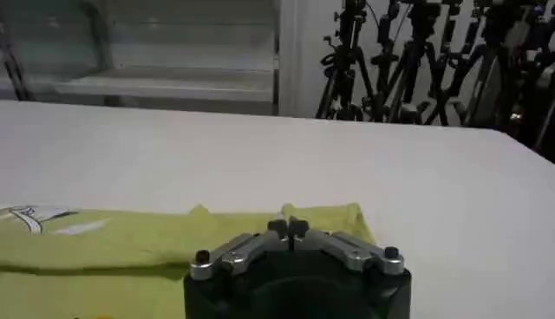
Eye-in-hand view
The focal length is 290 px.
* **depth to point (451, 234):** 29.5 centimetres.
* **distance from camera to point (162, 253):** 25.9 centimetres.
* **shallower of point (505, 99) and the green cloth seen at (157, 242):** The green cloth seen at (157, 242).
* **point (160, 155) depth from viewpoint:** 44.4 centimetres.
